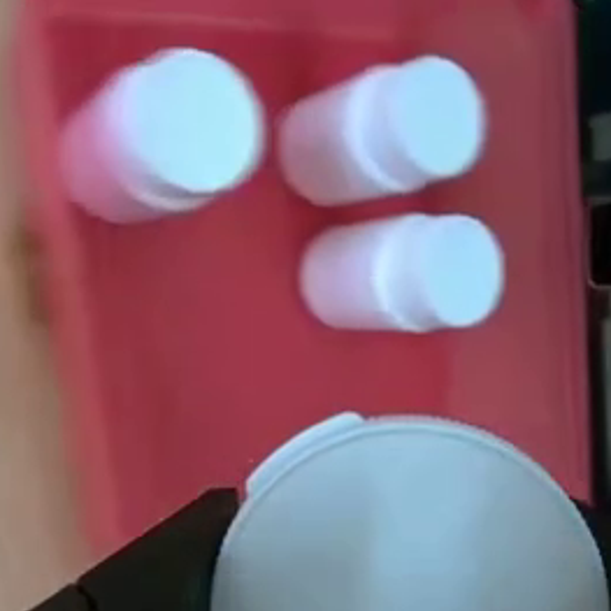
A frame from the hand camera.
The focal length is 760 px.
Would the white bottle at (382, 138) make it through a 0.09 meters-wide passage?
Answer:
Yes
